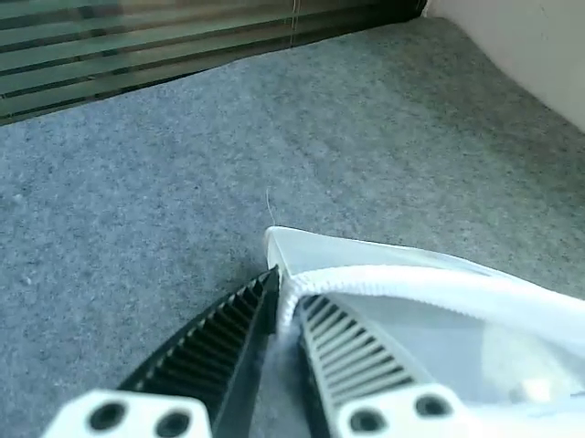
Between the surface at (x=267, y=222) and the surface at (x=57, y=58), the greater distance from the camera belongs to the surface at (x=57, y=58).
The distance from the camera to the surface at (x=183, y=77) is 45.9 cm.
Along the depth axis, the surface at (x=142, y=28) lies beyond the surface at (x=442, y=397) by 33.9 cm.
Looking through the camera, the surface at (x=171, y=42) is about 44.0 cm away.
